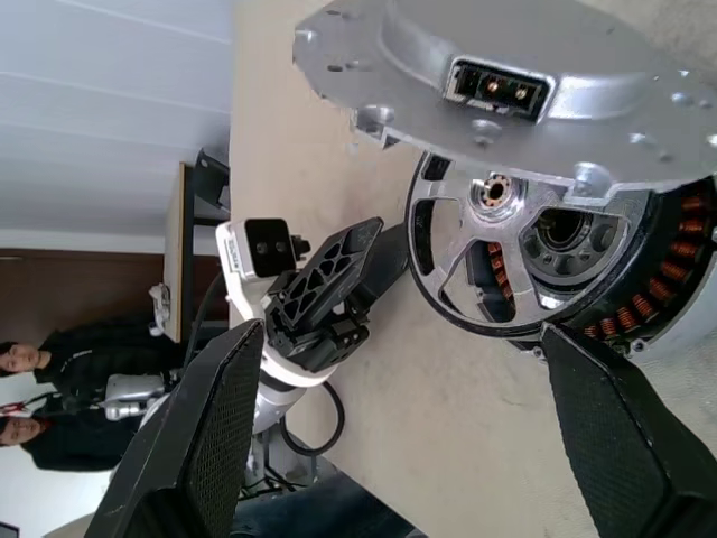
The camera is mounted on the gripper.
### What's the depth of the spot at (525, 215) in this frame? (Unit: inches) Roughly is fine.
Its depth is about 5 inches.

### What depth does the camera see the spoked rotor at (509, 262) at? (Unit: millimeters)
Maybe 134 millimeters.

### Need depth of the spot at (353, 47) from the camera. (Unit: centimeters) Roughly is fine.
I'd say 10 centimeters.

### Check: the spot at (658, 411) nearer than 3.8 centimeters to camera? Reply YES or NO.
NO

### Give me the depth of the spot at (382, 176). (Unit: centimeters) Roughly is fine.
Around 29 centimeters.

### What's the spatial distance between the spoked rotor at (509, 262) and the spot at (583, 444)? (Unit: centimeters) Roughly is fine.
My estimate is 6 centimeters.

